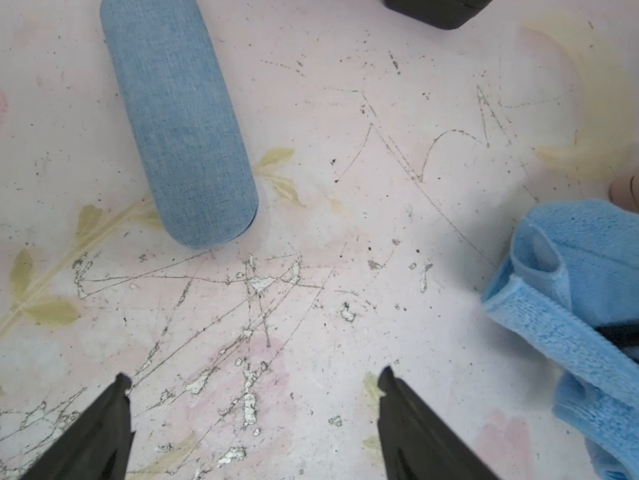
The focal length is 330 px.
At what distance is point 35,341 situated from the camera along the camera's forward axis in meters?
0.166

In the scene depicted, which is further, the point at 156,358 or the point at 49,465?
the point at 156,358

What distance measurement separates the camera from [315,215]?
237 mm

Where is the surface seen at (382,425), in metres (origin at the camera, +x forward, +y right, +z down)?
(0.105, 0.017, 0.050)

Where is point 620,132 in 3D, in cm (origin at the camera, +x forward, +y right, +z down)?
(35.6, 27.1, -9.5)

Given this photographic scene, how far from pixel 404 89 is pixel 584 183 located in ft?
0.599

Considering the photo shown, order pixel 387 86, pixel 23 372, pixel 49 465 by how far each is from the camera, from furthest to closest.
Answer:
pixel 387 86 > pixel 23 372 > pixel 49 465

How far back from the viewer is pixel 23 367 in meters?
0.163

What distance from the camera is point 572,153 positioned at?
1.089 feet

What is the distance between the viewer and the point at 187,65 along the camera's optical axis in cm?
17.3

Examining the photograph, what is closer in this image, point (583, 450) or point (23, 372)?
point (23, 372)

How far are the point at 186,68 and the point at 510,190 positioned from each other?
10.55 inches

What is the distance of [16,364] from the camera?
0.162 meters

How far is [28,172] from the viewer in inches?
6.65

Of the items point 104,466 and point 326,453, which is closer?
point 104,466

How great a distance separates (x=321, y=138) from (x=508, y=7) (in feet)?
0.739

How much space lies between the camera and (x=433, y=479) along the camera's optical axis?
3.35 inches

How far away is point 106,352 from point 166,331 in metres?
0.036

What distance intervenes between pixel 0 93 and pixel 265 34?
180 mm

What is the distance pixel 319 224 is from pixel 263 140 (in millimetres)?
68

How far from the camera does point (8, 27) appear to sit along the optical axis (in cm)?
16.8

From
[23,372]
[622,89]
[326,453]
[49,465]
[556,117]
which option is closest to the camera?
[49,465]

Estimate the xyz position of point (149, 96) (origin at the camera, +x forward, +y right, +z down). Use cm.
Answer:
(16.5, -9.5, -7.5)
